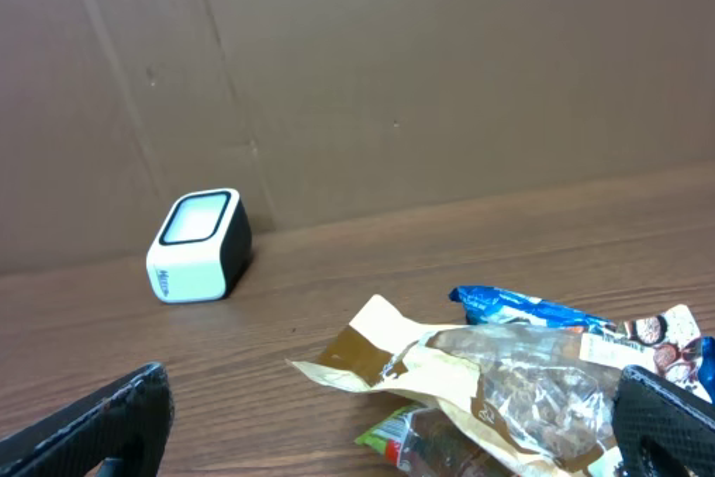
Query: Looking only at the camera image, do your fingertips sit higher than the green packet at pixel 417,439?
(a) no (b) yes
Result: (b)
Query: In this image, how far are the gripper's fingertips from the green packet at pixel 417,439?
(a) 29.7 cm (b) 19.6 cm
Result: (b)
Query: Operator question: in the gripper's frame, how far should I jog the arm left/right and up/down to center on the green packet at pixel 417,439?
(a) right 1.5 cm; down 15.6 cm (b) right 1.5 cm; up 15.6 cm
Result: (a)
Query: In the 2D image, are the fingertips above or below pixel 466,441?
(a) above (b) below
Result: (a)
